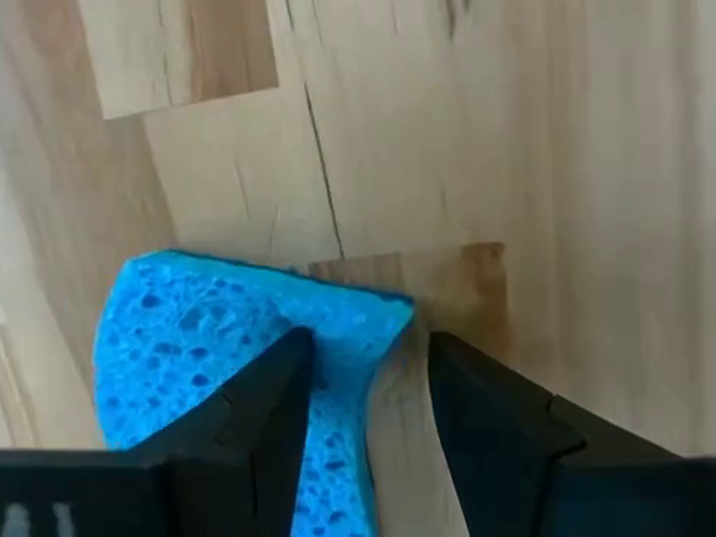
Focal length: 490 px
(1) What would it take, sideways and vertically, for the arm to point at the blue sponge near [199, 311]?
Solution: left: 0.038 metres / up: 0.014 metres
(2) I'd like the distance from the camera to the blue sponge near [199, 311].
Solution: 0.100 metres
